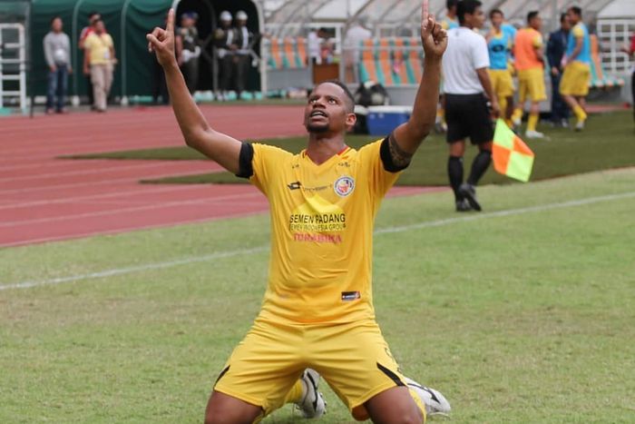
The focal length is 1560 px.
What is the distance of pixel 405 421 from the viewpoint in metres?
6.21

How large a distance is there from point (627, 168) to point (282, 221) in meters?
14.3

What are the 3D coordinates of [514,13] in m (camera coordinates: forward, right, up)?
(35.75, 4.53, 4.56)

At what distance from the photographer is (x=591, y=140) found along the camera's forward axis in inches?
990

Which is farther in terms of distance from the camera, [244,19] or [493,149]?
[244,19]

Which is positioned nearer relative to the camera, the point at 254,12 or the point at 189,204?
the point at 189,204

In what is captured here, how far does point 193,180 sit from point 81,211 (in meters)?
3.06

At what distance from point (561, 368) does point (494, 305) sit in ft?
6.53

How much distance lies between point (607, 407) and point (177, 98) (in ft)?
7.89

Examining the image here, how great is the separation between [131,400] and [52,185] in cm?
1256

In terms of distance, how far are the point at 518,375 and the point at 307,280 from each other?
1.83 m

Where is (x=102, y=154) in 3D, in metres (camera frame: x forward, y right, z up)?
(24.19, -3.34, 0.89)

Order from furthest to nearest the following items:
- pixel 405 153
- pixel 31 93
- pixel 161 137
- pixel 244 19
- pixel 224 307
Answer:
pixel 244 19 → pixel 31 93 → pixel 161 137 → pixel 224 307 → pixel 405 153

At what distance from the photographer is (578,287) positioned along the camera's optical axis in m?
10.7

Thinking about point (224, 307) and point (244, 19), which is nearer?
point (224, 307)

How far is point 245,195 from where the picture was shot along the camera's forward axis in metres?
17.8

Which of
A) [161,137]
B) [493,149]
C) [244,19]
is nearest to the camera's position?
[493,149]

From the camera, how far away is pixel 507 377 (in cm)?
785

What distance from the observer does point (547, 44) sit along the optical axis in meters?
30.1

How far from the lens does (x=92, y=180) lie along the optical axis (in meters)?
20.2

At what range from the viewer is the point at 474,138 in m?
15.8

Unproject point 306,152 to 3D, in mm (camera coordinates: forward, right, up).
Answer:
(6734, -49, 259)

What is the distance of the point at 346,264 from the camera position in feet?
21.4
